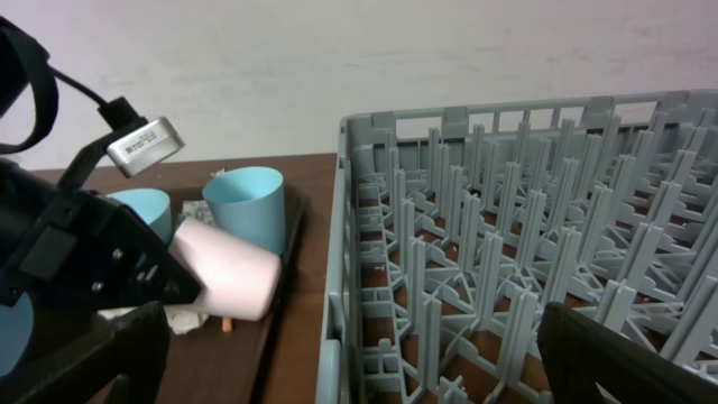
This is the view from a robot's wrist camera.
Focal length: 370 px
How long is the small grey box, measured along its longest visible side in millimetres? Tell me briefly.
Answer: The maximum extent of the small grey box is roughly 42 mm.
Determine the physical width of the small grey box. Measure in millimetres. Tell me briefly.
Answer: A gripper closing on the small grey box needs an opening of about 23 mm.
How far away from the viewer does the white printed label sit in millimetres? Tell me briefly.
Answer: The z-distance from the camera to the white printed label is 232 mm.
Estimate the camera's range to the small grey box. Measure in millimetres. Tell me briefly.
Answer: The camera is separated from the small grey box by 238 mm.
